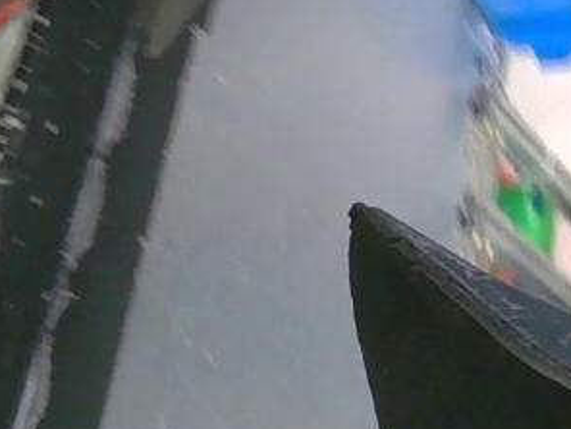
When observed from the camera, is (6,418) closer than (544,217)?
Yes

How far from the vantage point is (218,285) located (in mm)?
550

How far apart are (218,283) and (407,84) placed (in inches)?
12.40

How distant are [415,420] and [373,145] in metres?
0.607

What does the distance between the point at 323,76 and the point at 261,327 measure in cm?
20.4

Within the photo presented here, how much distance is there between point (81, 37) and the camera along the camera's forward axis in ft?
1.504

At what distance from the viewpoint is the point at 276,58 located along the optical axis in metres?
0.608

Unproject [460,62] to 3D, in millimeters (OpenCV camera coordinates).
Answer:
(172, -154, 864)

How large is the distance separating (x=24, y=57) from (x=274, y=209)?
23.4cm

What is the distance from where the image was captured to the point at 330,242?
66.1 centimetres

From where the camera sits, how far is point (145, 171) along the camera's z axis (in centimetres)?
49.4

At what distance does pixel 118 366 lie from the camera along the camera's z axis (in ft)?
1.560

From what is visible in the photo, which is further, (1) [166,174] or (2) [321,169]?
(2) [321,169]

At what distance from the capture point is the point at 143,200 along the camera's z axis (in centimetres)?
49.3

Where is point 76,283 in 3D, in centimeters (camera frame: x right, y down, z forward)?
(-11.4, 3.8, 45.0)

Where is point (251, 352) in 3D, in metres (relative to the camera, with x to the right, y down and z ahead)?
(-0.025, 0.091, 0.576)

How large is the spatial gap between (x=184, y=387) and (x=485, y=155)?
1.581ft

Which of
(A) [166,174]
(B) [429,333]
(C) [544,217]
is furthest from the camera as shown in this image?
(C) [544,217]

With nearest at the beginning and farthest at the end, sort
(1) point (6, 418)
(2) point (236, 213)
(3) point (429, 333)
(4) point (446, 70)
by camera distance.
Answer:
(3) point (429, 333)
(1) point (6, 418)
(2) point (236, 213)
(4) point (446, 70)

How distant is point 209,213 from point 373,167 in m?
0.214

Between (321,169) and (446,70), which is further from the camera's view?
(446,70)

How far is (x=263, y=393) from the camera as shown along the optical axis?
23.04 inches

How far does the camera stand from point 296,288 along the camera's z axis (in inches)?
24.43
